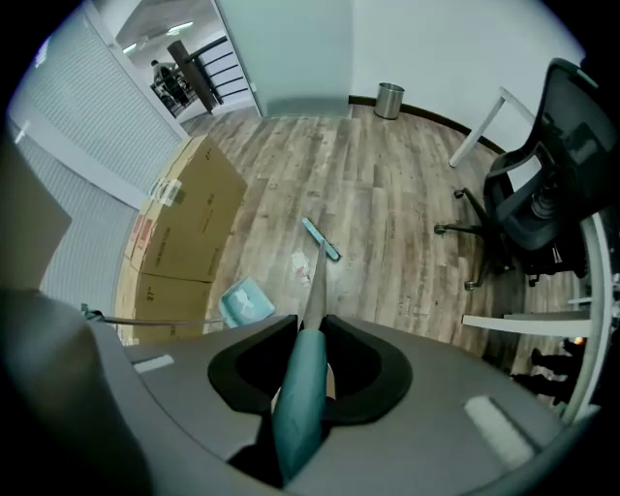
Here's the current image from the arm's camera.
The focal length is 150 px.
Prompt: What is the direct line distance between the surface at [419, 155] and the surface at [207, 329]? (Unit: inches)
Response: 74.9 in

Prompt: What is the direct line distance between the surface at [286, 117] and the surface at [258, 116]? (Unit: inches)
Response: 14.9 in

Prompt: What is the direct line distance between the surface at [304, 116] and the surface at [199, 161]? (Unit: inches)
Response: 45.2 in

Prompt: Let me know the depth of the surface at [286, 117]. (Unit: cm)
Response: 117.4 cm

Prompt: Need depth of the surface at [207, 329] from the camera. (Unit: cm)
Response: 68.9 cm

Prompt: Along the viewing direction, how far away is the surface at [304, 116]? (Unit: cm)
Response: 114.5 cm

